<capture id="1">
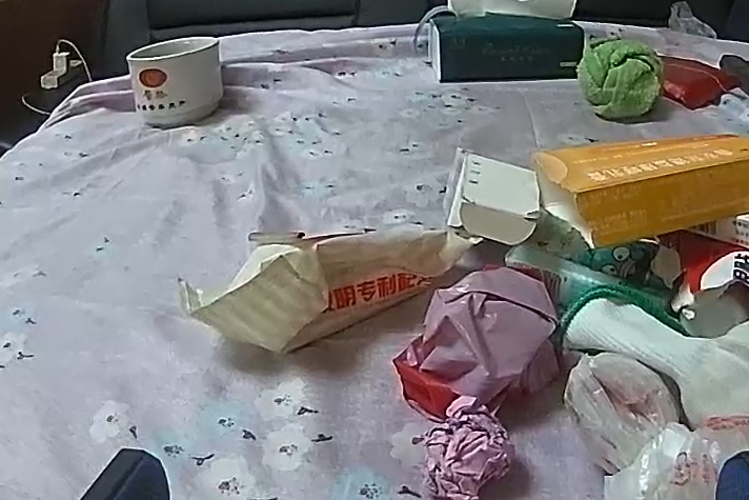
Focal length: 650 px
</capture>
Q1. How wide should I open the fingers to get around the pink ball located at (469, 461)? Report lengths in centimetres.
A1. 3.0

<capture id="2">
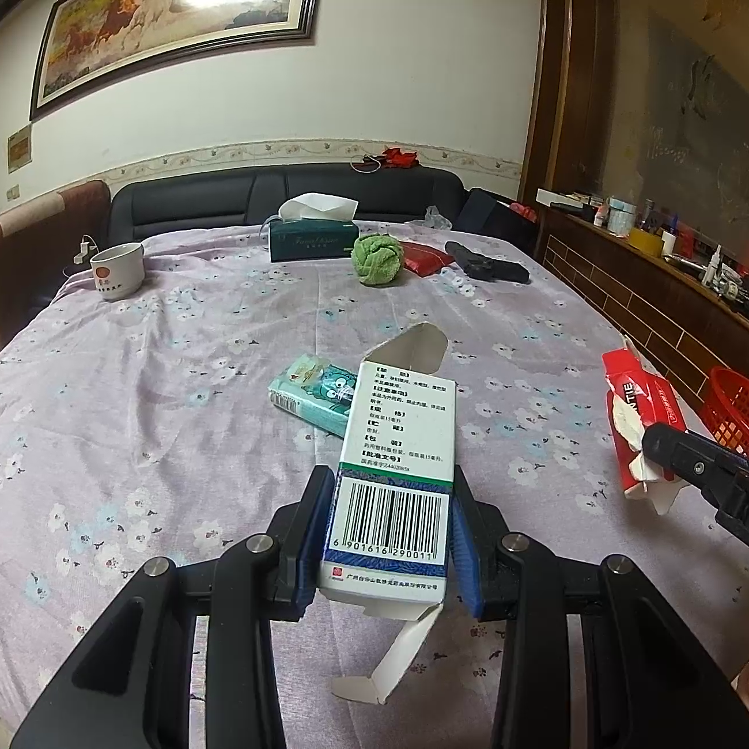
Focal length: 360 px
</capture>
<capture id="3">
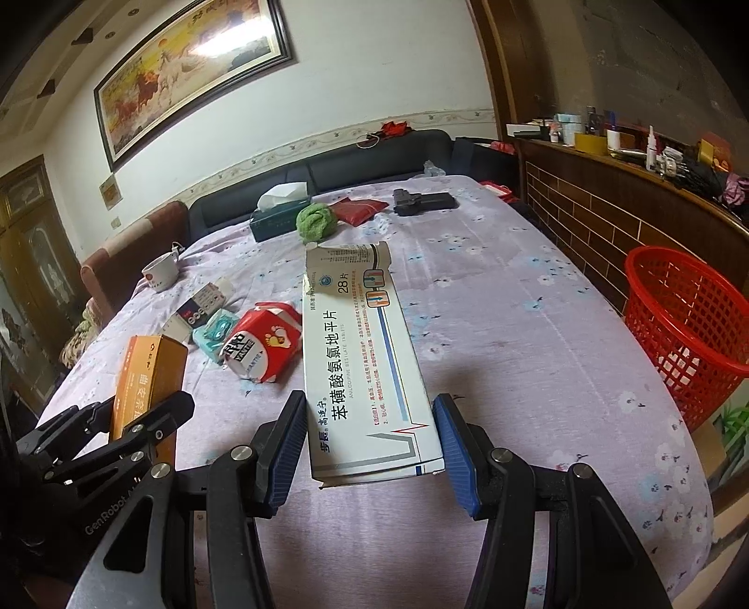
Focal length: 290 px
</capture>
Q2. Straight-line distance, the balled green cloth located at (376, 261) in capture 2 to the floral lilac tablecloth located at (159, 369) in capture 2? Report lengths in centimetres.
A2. 29.3

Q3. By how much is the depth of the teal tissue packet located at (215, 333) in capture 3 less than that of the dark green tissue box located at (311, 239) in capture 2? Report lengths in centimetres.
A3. 21.6

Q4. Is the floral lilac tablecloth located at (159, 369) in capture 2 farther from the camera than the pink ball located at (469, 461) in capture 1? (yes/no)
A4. Yes

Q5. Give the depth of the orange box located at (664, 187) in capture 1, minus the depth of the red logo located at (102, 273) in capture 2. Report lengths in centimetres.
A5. -11.3

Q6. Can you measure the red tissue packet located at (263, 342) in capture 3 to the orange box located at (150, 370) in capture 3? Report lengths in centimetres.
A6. 11.6

